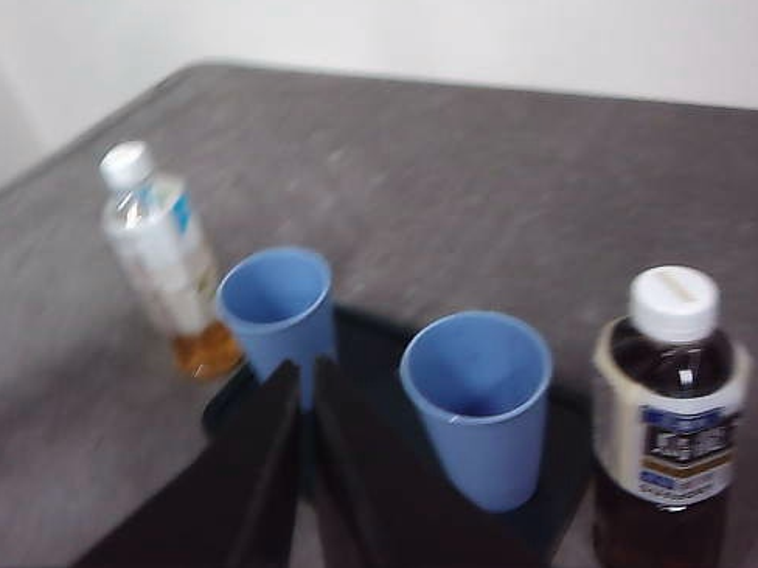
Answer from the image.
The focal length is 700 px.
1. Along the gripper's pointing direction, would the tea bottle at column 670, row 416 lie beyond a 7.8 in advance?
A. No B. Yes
A.
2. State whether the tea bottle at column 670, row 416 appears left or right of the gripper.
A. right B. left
A.
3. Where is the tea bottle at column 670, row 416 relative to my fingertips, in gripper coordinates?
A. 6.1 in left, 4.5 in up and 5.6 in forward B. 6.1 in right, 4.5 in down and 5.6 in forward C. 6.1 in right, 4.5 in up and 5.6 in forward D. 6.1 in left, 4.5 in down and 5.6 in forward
B.
